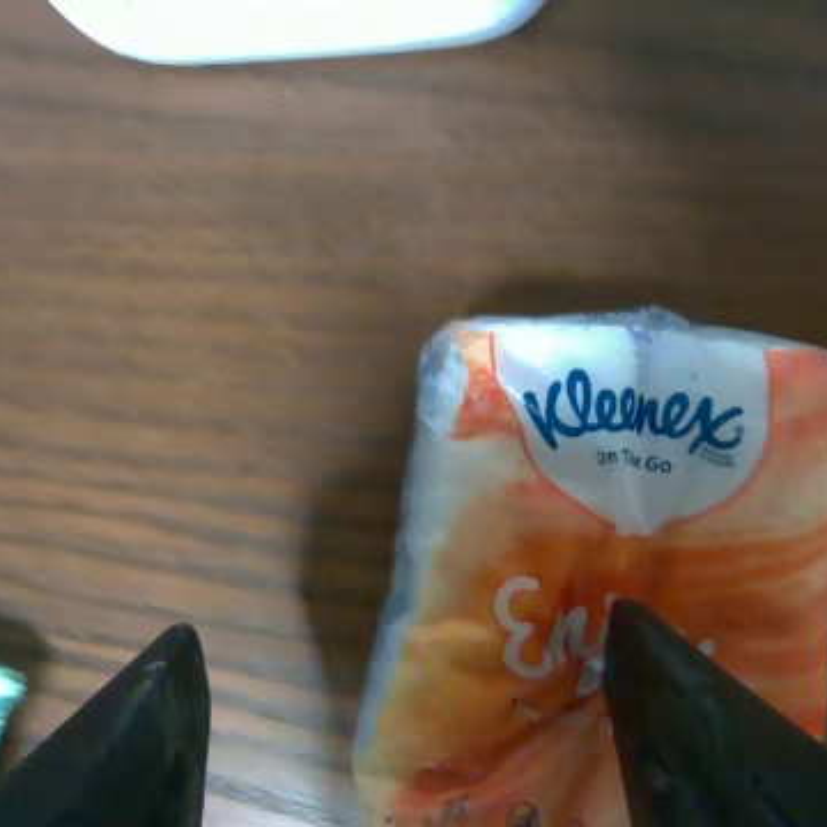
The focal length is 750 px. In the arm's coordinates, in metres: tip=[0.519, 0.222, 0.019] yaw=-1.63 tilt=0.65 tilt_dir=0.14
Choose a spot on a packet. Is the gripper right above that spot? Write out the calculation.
Packet: pixel (628, 458)
Spot straight below the gripper: (386, 684)
Error right in the image ≈ 0.030 m
Error up in the image ≈ 0.028 m
Image right, in the arm's axes = (cos(yaw), sin(yaw)) = (cos(-1.63), sin(-1.63)) = (-0.059, -0.998)
Image up, in the arm's axes = (-sin(yaw), cos(yaw)) = (0.998, -0.059)
Move = error right × image right + error up × image up = 0.030 × (-0.059, -0.998) + 0.028 × (0.998, -0.059) = (0.026, -0.032) m
Target = tip + move = (0.519, 0.222) + (0.026, -0.032) = (0.545, 0.190) m
Distance to move = √(0.026² + (-0.032)²) = 0.041 m
Lined up (within 0.02 m)? 0.041 ≥ 0.02, so no
